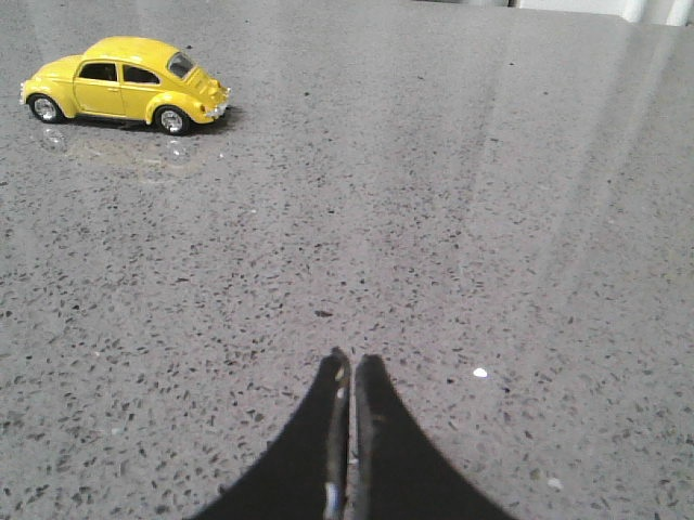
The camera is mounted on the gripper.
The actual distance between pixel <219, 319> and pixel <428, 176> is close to 0.141 m.
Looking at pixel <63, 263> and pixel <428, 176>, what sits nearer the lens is pixel <63, 263>.
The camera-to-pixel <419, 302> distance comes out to 0.201 m.
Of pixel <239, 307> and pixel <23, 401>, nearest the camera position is pixel <23, 401>.
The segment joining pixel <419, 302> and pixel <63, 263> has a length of 0.137 m.
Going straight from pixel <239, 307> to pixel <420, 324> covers 0.066 m.
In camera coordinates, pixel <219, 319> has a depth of 0.187 m.
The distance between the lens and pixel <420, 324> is 0.191 m.
